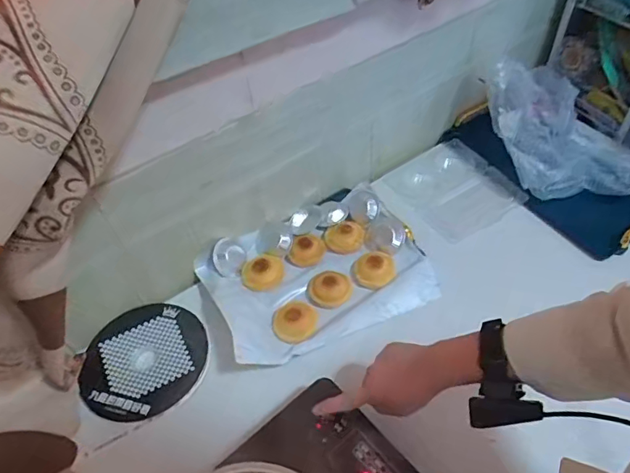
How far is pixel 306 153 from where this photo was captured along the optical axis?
0.80 metres

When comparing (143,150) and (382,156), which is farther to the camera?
(382,156)

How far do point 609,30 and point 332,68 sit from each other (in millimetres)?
580

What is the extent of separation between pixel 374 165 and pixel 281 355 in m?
0.42

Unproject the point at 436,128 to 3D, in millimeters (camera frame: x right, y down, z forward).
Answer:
(241, -213, 936)

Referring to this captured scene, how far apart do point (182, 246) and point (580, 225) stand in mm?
668

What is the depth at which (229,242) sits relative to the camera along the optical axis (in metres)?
0.79

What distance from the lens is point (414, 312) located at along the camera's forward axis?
0.72 m

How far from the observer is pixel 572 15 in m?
0.90

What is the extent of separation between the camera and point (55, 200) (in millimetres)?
483

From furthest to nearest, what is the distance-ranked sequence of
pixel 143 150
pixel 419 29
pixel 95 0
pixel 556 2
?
1. pixel 556 2
2. pixel 419 29
3. pixel 143 150
4. pixel 95 0

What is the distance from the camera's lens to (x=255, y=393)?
2.219ft

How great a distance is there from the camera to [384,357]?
0.56 metres

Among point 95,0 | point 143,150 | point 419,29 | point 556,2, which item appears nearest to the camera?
point 95,0

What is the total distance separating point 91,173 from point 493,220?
62.8 centimetres

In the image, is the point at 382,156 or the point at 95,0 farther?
the point at 382,156

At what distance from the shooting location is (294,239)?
0.81 metres

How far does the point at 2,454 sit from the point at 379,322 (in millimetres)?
518

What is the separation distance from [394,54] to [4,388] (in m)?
0.74

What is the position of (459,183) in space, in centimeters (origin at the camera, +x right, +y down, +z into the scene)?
(27.0, -9.8, 87.9)

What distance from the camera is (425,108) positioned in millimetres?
890

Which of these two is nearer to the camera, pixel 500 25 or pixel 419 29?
pixel 419 29

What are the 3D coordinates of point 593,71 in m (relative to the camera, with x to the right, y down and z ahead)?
(0.559, -0.331, 0.927)
